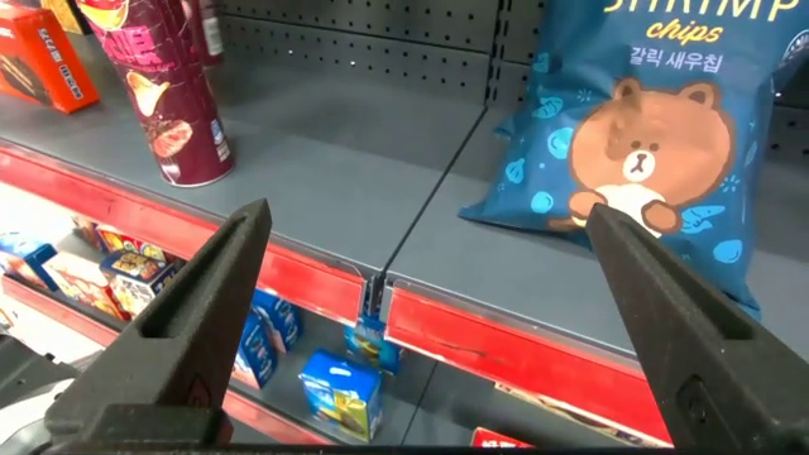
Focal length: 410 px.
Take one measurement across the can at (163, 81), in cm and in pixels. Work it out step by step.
Physical span ≈ 6.0 cm
Edges: (131, 98), (201, 63)
Span in pixels = √((201 - 131)² + (98 - 63)²) = 78 px
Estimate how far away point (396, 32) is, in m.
0.475
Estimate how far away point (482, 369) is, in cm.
27.9
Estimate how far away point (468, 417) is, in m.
0.617
